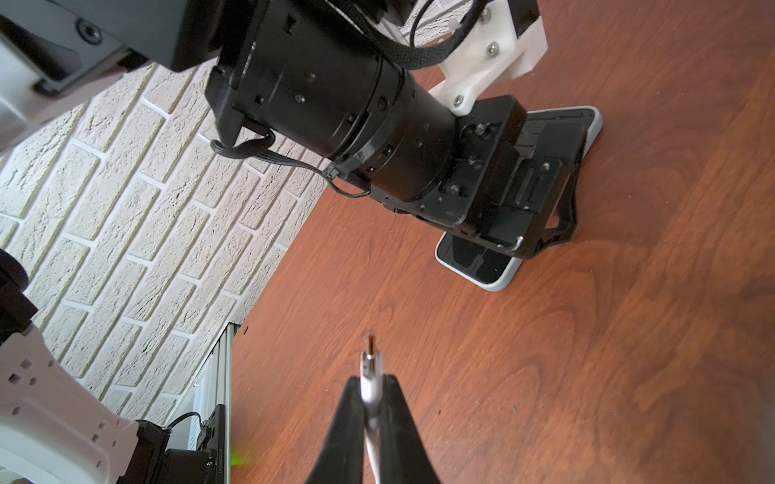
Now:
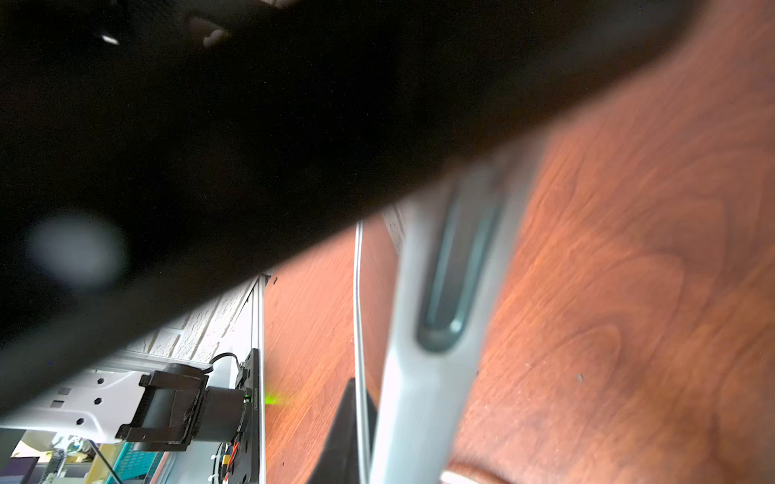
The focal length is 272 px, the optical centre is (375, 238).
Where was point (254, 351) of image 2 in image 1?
[220, 408]
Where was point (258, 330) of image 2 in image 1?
[225, 384]
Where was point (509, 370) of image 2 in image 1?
[464, 407]
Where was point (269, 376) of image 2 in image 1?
[236, 434]
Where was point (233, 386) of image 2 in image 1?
[194, 448]
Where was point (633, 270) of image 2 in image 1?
[544, 322]
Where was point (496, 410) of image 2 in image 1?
[454, 444]
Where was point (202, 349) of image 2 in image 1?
[155, 409]
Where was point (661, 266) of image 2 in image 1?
[561, 320]
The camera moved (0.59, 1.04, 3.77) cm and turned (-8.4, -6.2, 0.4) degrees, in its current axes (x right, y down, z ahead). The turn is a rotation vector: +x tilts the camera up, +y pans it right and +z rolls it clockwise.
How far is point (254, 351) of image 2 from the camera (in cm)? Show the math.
Same point in image 1: (220, 408)
Lens distortion: small, but non-square pixels can throw off triangulation
Depth by eye ≈ 47.9 cm
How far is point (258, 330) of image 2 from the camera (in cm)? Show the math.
Same point in image 1: (225, 384)
Lens distortion: small, but non-square pixels can throw off triangulation
Depth by eye ≈ 52.6 cm
